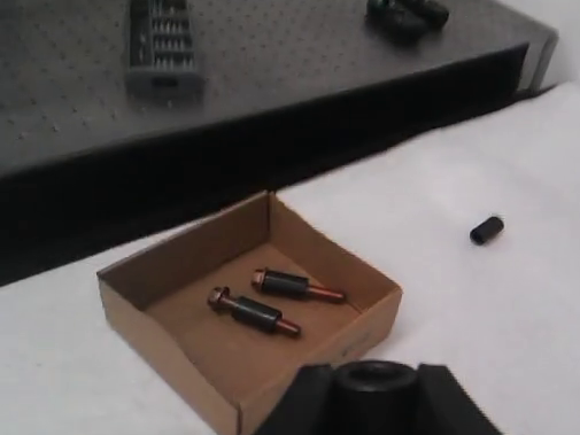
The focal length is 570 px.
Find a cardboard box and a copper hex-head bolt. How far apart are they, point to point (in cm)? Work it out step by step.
Cardboard box: pixel (227, 367), depth: about 39.8 cm
Copper hex-head bolt: pixel (250, 312), depth: about 41.8 cm
Offset in the image plane: about 3.8 cm
Depth offset = 41.8 - 39.8 = 2.0 cm
Straight-line distance = sqrt(offset in the image plane^2 + depth offset^2) = sqrt(3.8^2 + 2.0^2) = 4.3 cm
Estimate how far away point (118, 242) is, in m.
0.49
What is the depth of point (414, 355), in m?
0.43
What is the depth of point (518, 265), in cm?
53.8
